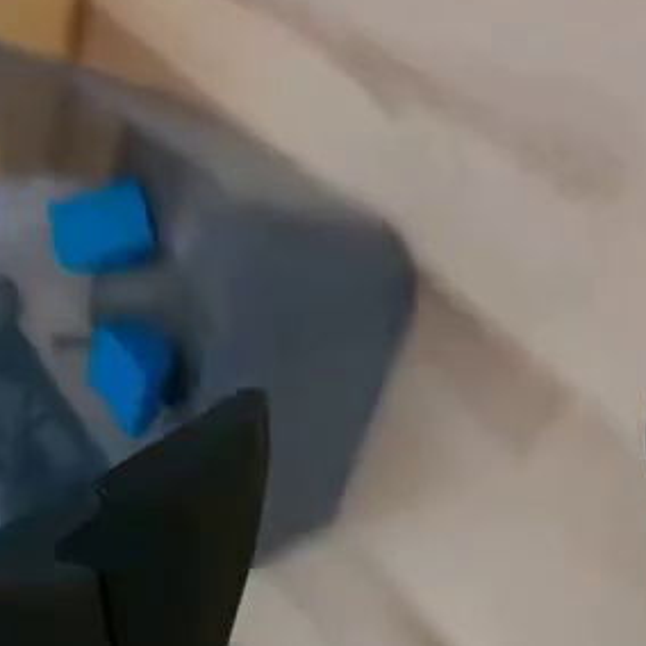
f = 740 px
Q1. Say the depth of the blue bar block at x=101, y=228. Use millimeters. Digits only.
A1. 300

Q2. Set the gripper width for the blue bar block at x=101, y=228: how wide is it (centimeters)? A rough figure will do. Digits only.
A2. 4

